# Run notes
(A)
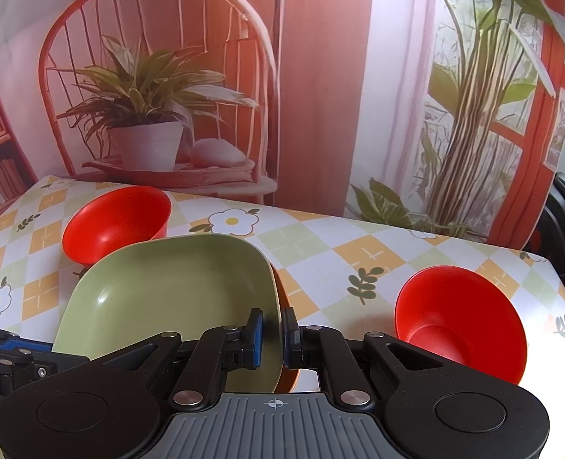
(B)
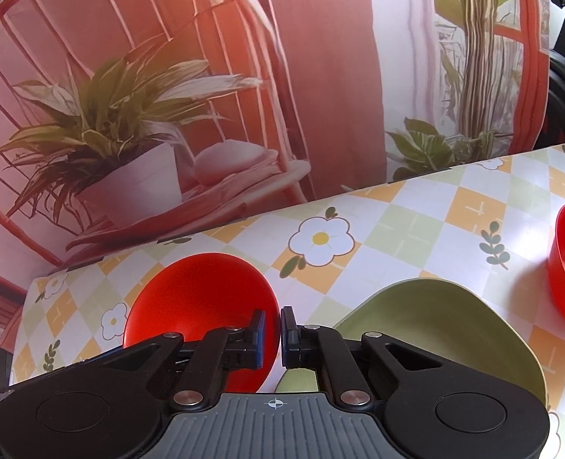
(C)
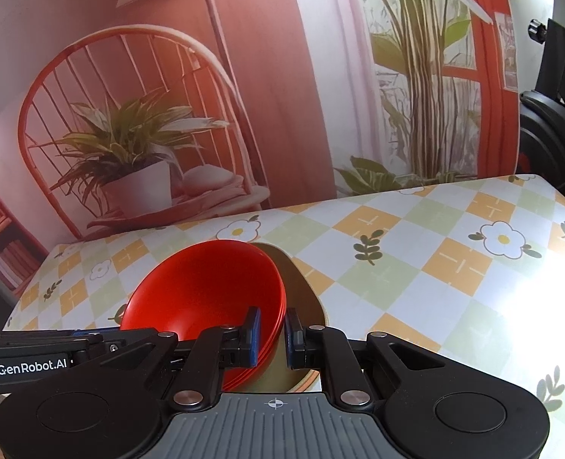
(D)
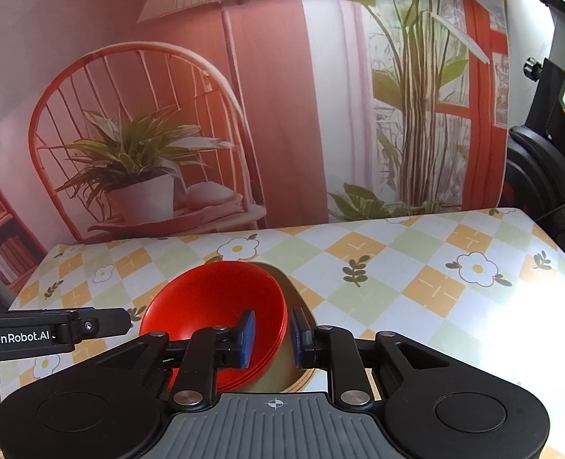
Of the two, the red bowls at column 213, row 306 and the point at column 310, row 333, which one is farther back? red bowls at column 213, row 306
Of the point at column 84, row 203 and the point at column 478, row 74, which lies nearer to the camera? point at column 478, row 74
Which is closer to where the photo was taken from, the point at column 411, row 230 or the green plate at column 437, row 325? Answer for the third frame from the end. green plate at column 437, row 325
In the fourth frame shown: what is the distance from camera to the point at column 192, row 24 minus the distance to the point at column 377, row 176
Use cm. -18.6
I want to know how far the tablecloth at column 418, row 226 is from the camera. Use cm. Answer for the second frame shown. 23.5
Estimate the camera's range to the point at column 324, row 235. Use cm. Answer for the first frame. 31.1
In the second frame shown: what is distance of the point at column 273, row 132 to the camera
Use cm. 33.3
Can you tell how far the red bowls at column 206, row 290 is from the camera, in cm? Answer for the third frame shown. 19.2
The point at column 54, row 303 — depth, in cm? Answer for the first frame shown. 21.7
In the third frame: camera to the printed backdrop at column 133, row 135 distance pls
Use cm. 39.6
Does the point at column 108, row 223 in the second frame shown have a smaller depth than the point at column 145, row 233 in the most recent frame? Yep.
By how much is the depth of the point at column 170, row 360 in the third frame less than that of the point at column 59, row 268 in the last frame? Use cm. 34.0
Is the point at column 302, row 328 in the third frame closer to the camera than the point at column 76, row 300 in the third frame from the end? Yep.
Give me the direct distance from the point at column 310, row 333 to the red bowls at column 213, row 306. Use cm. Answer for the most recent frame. 11.1
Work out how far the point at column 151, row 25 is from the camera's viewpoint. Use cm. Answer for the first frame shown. 28.1
